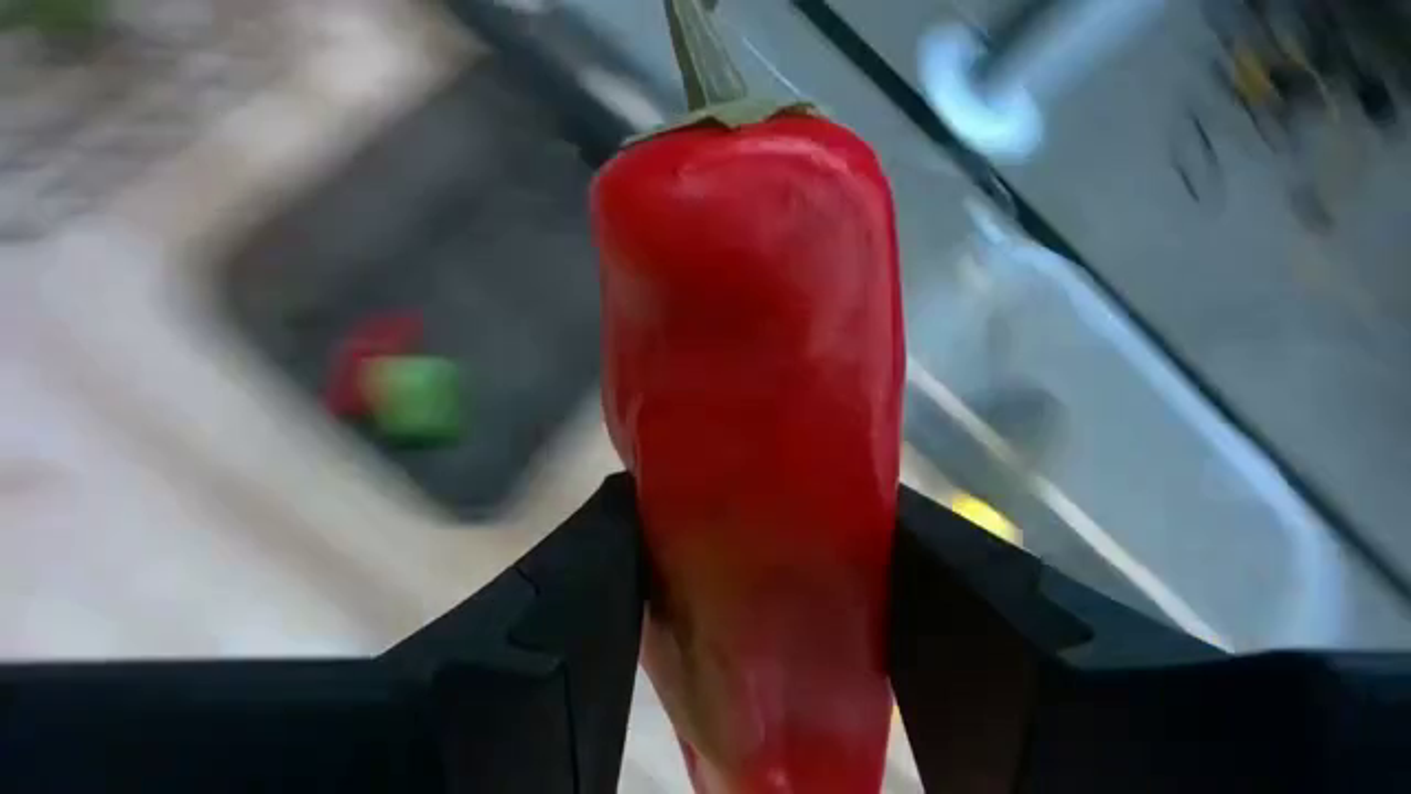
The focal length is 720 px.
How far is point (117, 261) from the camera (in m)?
0.303
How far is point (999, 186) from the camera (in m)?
1.630
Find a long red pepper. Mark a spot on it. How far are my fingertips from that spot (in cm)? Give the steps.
Where the fingertips would meet: at (772, 515), depth ~ 10.9 cm
Long red pepper: at (741, 199), depth ~ 7.6 cm
Forward = object depth - fingertip depth = 7.6 - 10.9 = -3.3 cm
Right of the fingertips ~ -0.6 cm
Down from the fingertips ~ -3.9 cm
Distance = sqrt(forward**2 + right**2 + down**2) = sqrt((-3.3)**2 + (-0.6)**2 + (-3.9)**2) = 5.1 cm
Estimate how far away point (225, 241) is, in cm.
31.7
